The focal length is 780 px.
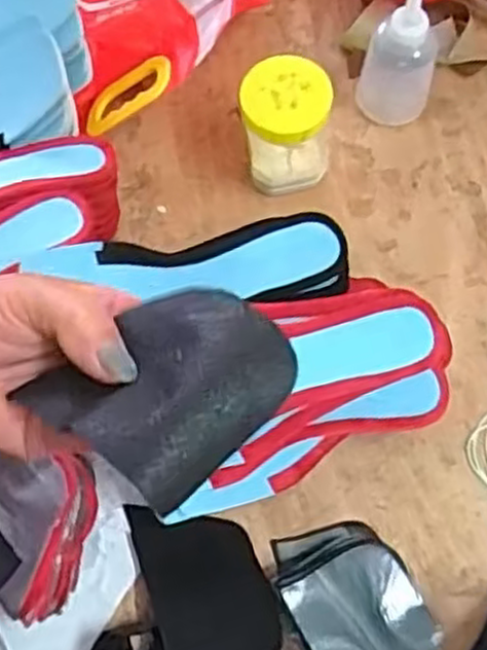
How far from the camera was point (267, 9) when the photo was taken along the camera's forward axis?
2.449ft

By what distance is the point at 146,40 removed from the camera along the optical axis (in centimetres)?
66.5

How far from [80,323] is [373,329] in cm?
30.8

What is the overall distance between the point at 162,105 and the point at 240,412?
0.500 m

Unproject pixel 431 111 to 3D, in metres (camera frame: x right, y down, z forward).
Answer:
(0.174, -0.198, 0.705)

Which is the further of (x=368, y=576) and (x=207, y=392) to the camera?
(x=368, y=576)

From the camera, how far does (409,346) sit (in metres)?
0.575

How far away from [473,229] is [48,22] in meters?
0.405

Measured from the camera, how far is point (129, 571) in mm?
606

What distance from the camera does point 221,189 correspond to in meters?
0.693

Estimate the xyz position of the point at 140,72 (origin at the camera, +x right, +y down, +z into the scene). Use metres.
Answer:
(-0.092, -0.224, 0.671)

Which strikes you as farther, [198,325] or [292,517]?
[292,517]

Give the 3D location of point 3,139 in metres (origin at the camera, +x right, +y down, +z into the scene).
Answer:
(-0.201, -0.155, 0.636)

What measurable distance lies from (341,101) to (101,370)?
0.491 m

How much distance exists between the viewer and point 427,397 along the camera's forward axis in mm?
607

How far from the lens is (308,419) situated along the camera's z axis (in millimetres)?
583

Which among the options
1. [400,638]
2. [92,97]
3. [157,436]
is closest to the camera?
[157,436]

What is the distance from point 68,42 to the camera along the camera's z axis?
2.114ft

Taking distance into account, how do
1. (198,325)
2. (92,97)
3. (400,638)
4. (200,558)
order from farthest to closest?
(92,97)
(200,558)
(400,638)
(198,325)

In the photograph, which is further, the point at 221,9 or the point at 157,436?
the point at 221,9

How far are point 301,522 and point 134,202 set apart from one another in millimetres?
306

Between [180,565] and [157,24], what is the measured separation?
443mm

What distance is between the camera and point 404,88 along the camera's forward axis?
27.52 inches
